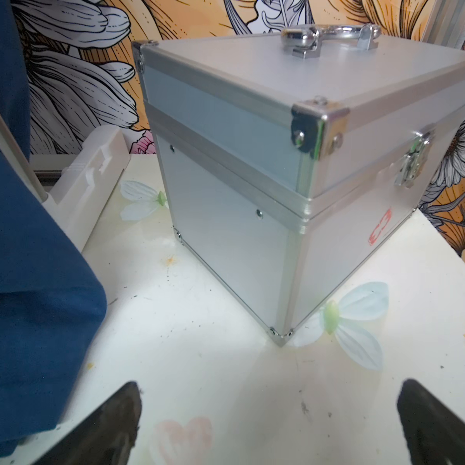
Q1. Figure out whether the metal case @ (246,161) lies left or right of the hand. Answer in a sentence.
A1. To bring the tool in line with the metal case @ (246,161), nudge it left.

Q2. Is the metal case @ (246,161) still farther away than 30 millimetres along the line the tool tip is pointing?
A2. yes

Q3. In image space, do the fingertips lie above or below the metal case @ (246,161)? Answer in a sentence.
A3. The fingertips appear below the metal case @ (246,161) in the image.

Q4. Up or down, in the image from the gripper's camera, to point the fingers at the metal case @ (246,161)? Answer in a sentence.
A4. The gripper, to aim squarely at the metal case @ (246,161), must move in the image up.

